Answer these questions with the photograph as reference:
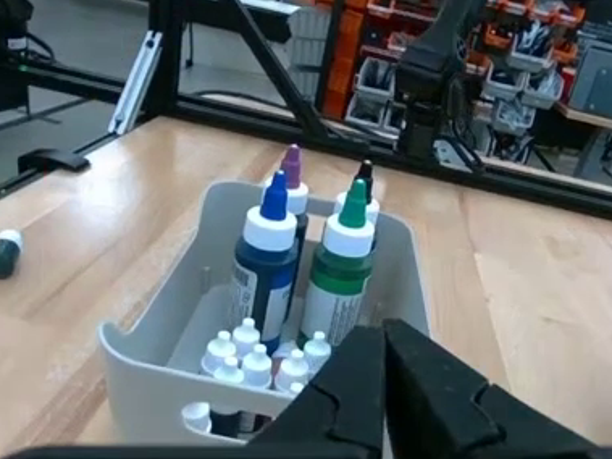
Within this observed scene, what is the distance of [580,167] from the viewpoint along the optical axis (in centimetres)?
243.0

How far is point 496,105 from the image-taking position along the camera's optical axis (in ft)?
7.083

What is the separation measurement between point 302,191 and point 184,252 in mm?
79

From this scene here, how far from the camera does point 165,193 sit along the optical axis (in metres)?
0.517

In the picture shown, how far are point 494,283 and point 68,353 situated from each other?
13.88 inches

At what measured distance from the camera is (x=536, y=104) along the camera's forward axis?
81.38 inches

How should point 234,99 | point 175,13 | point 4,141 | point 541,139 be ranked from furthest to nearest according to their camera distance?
point 4,141
point 541,139
point 234,99
point 175,13

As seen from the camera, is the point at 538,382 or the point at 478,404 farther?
the point at 538,382

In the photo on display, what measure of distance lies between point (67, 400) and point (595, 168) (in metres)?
2.603

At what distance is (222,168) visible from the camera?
0.599 metres

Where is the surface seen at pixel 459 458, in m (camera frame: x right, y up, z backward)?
(0.018, -0.026, -0.058)

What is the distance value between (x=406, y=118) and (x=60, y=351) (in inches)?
21.23

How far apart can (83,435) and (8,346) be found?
81 mm

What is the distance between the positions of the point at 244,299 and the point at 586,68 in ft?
7.098

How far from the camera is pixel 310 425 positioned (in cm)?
6.2

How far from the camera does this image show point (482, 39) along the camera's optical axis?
2.094 m

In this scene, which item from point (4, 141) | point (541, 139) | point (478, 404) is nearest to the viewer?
point (478, 404)

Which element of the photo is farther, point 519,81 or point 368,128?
point 519,81

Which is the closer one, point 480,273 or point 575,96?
point 480,273

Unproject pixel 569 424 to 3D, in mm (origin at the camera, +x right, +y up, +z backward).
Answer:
(168, -124, -319)

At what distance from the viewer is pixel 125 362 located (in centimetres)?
19.2

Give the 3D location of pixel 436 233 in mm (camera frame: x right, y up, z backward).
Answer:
(138, -4, -545)

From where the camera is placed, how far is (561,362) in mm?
377
